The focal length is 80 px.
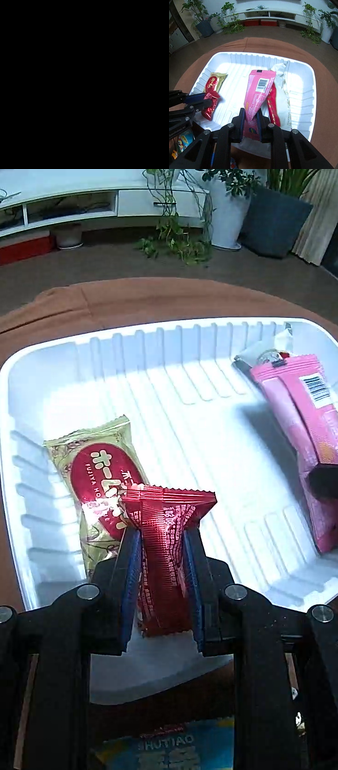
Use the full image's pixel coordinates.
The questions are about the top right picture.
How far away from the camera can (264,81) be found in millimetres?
106

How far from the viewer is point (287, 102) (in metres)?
0.119

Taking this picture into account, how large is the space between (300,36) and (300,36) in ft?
0.186

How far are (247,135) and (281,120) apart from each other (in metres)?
0.056

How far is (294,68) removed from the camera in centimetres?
15.4

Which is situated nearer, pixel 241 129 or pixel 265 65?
pixel 241 129

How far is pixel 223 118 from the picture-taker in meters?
0.147

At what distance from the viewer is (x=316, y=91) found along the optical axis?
0.450 feet

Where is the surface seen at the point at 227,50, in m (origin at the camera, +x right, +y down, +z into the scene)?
(-0.089, -0.122, 0.254)

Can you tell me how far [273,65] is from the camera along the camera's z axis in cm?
16.6

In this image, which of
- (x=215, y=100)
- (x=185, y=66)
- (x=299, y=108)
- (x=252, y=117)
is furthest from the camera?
(x=185, y=66)

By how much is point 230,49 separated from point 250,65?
0.118m

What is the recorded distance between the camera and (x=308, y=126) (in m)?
0.087

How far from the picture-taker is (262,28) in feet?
4.515

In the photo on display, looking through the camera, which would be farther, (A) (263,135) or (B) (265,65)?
(B) (265,65)

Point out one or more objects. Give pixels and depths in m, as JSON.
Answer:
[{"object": "red-and-white packet", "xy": [283, 83], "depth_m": 0.148}, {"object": "pink packet", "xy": [259, 89], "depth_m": 0.104}]

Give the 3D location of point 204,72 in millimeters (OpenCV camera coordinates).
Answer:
(-138, -37, 192)

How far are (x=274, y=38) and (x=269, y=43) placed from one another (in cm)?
112.8
